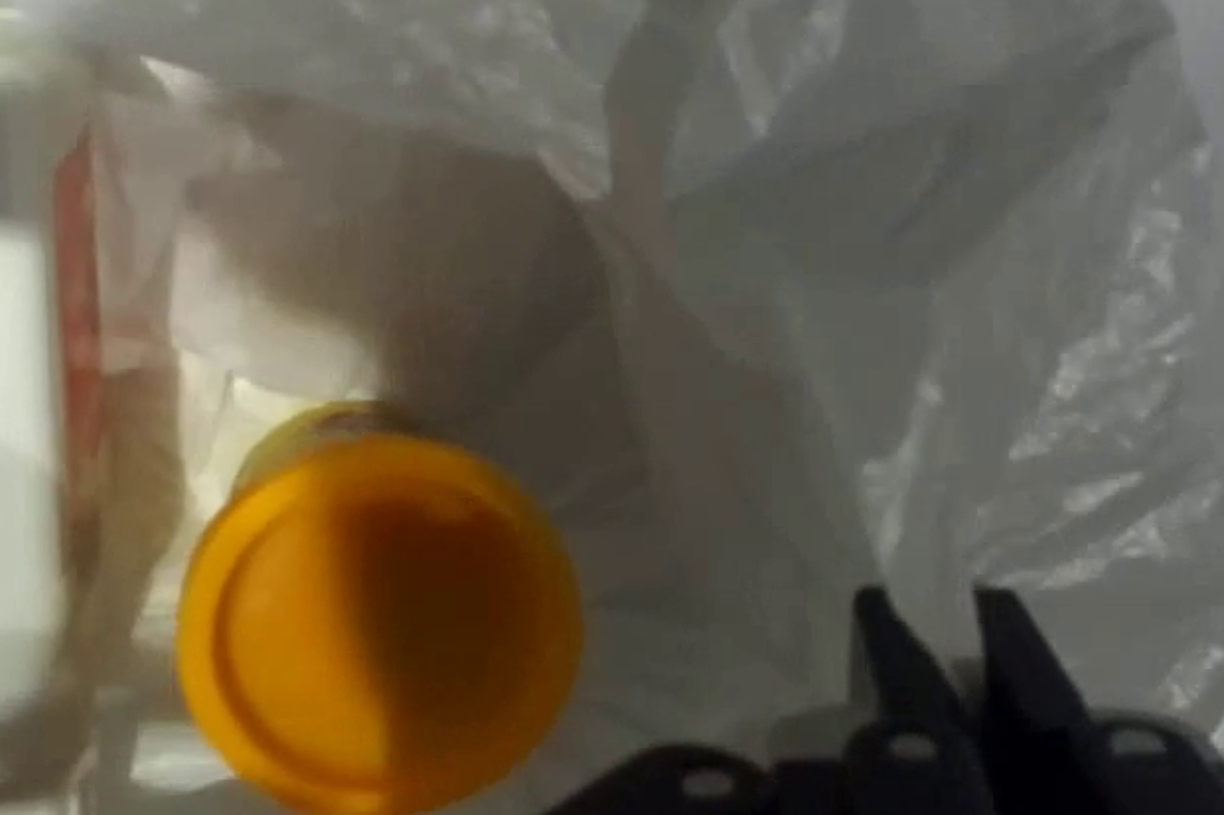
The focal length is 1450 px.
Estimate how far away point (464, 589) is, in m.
0.185
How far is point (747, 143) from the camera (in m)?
0.190
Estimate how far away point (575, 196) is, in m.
0.212
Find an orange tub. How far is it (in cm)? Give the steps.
Location: (380, 630)
Edge pixels: (205, 527), (549, 730)
Span in pixels = sqrt((549 - 205)^2 + (730 - 527)^2) = 399 px
Actual span ≈ 5.1 cm
Distance from the camera = focal length * actual span / span in pixels = 1450 * 5.1 / 399 = 18.5 cm
